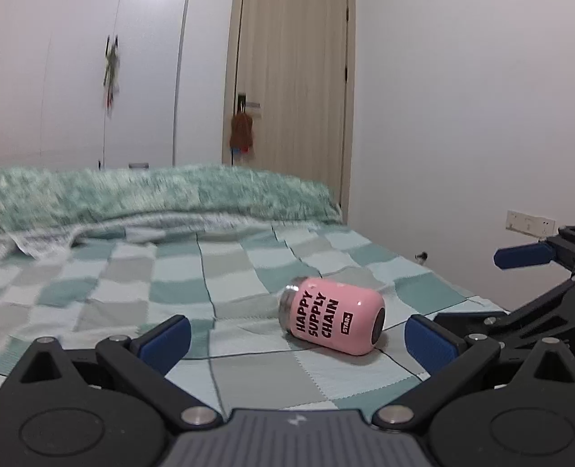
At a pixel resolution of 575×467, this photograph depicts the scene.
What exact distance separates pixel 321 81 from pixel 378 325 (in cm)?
208.5

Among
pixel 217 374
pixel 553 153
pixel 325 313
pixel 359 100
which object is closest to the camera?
pixel 217 374

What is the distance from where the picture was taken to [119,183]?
0.82m

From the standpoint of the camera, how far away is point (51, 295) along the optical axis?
0.43m

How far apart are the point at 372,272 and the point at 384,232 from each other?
158.7 cm

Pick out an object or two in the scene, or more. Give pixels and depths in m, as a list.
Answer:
- checked bedspread [129,276]: 0.555 m
- pink cup [332,321]: 0.357 m

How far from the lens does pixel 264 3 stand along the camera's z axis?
183.3 cm

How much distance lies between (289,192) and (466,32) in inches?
50.88

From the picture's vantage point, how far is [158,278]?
564 mm

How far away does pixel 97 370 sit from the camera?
8.3 cm

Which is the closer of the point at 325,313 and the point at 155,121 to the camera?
the point at 325,313

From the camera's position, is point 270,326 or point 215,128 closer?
point 270,326

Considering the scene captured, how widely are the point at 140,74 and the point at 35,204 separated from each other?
4.205 ft

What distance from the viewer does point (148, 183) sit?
843mm

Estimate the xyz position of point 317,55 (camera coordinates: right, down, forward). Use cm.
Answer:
(19.8, -120.6, 205.5)

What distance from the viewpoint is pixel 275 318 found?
44.3 cm

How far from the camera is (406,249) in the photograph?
6.287 ft

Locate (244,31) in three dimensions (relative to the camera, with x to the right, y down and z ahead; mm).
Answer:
(-284, -1269, 1841)
